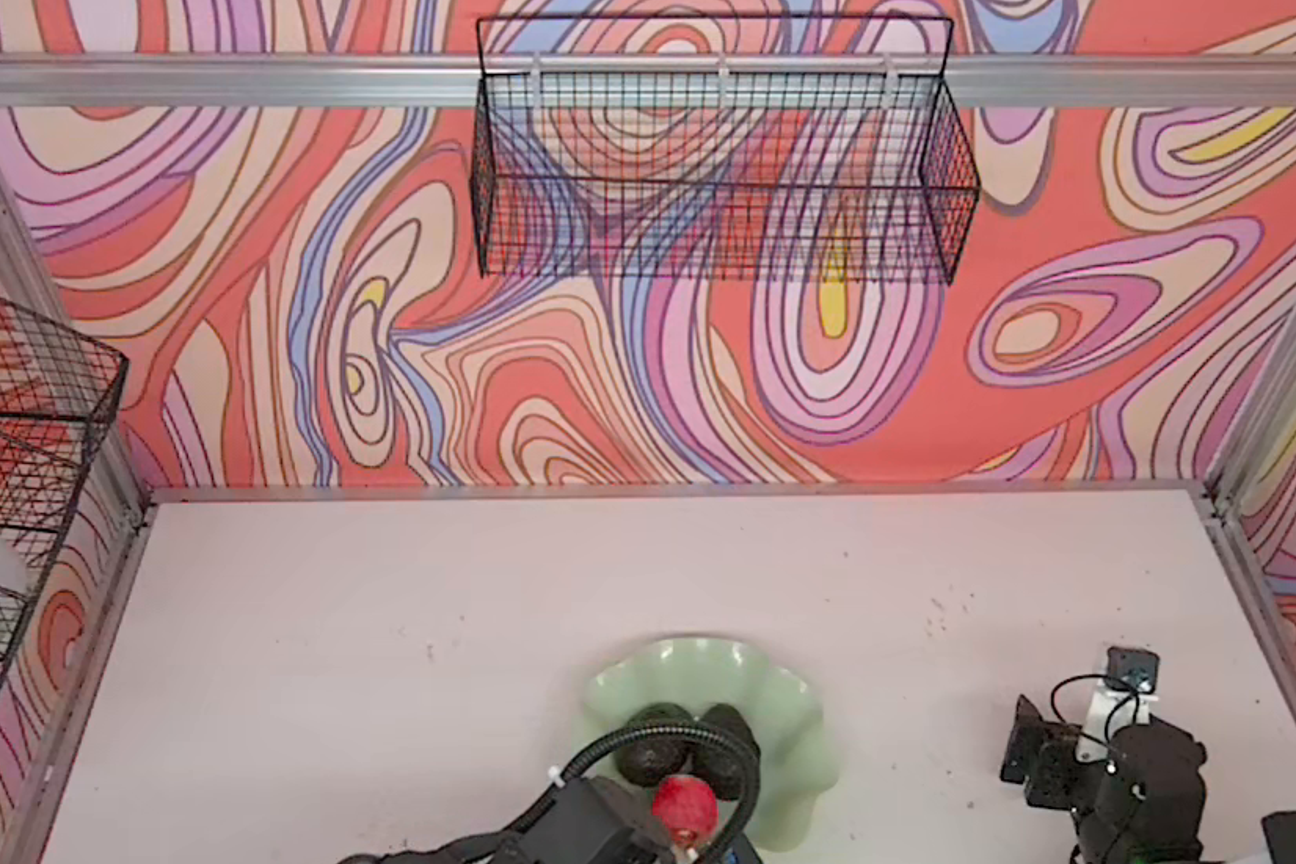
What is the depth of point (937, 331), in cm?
114.5
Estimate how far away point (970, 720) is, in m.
1.066
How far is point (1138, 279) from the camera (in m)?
1.100
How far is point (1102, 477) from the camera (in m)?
1.288
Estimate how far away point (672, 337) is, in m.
1.142
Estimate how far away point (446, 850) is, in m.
0.605
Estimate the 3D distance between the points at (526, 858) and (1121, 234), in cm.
83.1
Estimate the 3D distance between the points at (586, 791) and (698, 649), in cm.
45.1
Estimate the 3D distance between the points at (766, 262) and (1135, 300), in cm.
36.2
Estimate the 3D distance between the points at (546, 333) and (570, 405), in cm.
9.3
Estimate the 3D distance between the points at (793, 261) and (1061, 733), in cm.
50.3
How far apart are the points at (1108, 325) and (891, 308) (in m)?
0.219
